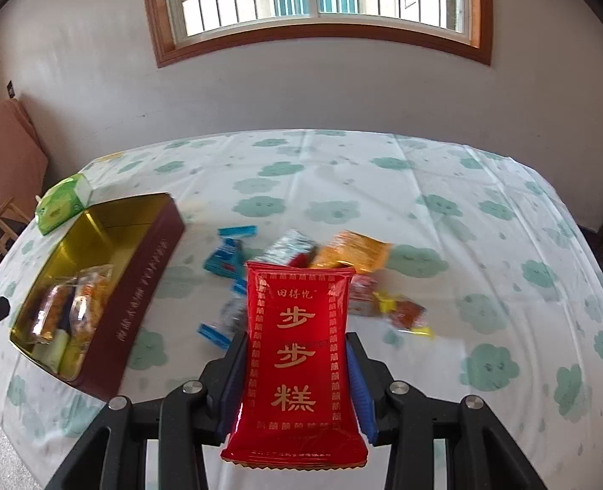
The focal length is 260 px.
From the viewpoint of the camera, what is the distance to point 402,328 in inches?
7.16

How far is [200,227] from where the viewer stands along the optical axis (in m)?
0.30

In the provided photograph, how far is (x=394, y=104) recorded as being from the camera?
3.167 ft

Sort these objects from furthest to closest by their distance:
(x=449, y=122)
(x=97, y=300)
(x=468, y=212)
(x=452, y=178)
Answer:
(x=449, y=122), (x=452, y=178), (x=468, y=212), (x=97, y=300)

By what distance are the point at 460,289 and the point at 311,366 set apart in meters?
0.19

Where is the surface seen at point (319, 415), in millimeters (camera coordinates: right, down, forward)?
(8, 67, 87)

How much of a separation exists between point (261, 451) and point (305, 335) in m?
0.06

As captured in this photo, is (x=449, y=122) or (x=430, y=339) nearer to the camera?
(x=430, y=339)

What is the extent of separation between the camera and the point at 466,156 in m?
0.43

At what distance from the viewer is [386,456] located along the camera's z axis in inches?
4.92

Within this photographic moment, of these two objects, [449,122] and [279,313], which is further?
[449,122]

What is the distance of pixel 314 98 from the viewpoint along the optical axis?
3.324 ft

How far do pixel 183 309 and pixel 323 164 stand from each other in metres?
0.29

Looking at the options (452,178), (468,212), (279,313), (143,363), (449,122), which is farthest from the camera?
(449,122)

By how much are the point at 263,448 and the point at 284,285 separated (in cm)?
8.0

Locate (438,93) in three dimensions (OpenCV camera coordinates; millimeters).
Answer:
(593, -669, 875)

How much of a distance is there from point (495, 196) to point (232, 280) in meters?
0.41

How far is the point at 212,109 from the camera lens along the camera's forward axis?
3.606 ft

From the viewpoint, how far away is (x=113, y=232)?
31.5 centimetres

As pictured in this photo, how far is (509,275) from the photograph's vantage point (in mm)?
223

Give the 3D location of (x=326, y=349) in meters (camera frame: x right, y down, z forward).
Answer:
(0.011, 0.045, 0.107)

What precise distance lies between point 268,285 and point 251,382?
5.1 centimetres

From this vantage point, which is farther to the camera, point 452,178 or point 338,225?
point 452,178
